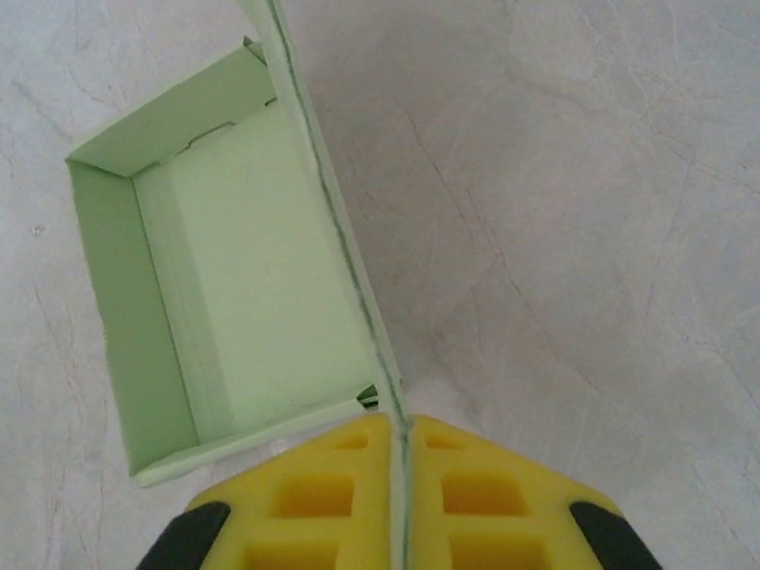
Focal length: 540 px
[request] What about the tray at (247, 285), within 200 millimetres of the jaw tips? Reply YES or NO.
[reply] YES
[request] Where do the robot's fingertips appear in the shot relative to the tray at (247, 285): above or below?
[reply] below
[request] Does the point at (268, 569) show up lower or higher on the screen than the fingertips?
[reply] lower
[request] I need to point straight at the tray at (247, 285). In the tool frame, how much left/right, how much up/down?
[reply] 67 millimetres left, then 50 millimetres down
